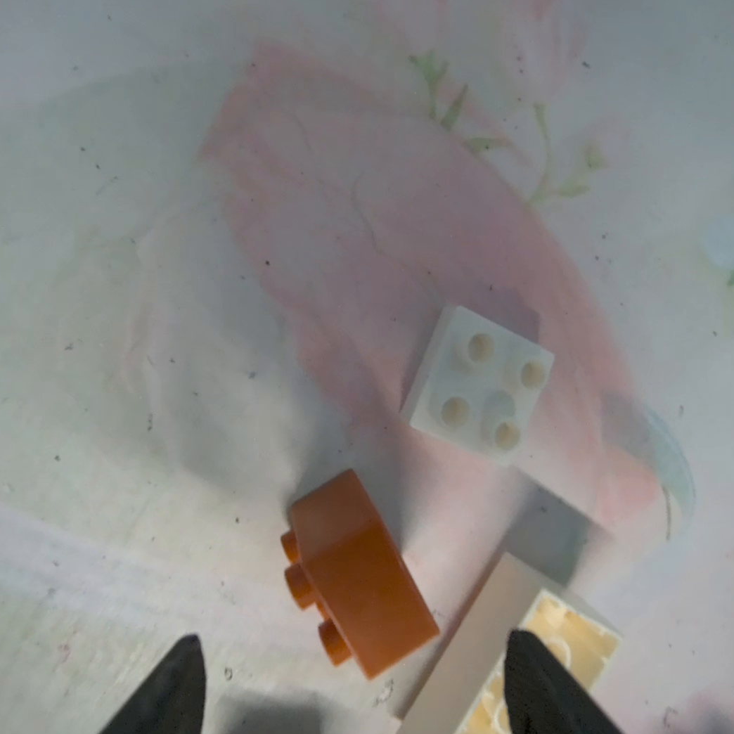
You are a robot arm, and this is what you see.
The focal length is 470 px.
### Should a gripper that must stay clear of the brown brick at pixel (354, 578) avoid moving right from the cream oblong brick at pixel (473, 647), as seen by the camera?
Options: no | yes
no

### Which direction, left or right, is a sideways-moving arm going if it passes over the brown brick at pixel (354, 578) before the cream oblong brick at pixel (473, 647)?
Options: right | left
right

